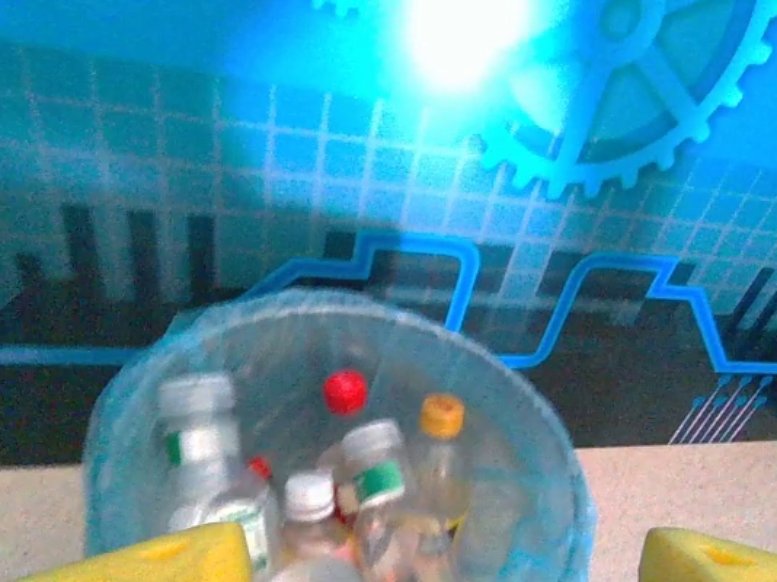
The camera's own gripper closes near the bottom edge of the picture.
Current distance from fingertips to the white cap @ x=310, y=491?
~28.0 centimetres
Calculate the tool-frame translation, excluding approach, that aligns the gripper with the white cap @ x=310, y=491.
left 8.3 centimetres; down 16.9 centimetres
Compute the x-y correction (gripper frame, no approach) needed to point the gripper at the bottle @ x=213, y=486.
left 12.6 centimetres; down 13.5 centimetres
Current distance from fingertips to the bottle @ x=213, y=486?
~25.2 centimetres
